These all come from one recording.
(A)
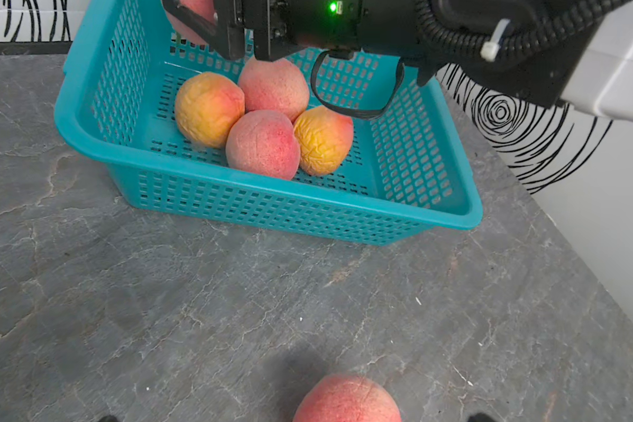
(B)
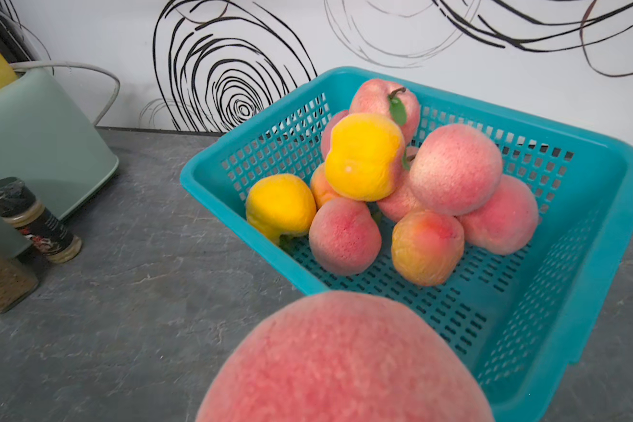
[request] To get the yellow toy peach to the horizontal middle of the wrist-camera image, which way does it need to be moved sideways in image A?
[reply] right
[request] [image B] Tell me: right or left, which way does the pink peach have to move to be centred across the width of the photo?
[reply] left
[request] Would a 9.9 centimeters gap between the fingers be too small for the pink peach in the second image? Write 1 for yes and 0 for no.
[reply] 0
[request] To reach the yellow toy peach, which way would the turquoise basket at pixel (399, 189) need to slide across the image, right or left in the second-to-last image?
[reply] left
